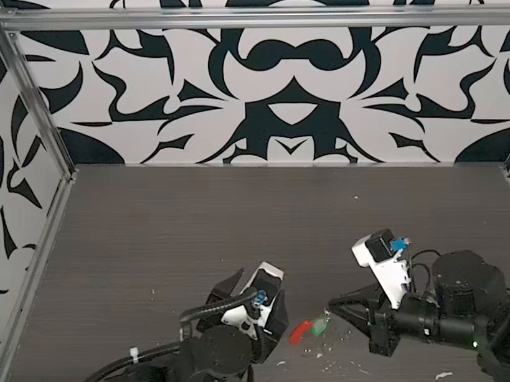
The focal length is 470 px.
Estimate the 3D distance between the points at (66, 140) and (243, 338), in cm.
92.9
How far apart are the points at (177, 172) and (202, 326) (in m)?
0.705
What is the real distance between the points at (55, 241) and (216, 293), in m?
0.682
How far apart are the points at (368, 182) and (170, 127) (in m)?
0.534
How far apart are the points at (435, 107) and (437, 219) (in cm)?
27.8
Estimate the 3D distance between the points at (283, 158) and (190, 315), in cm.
88.1
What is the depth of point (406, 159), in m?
1.266
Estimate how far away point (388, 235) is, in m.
0.582
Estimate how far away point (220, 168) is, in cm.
126.1
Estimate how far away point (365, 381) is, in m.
0.881
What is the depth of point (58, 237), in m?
1.115
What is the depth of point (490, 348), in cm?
50.7
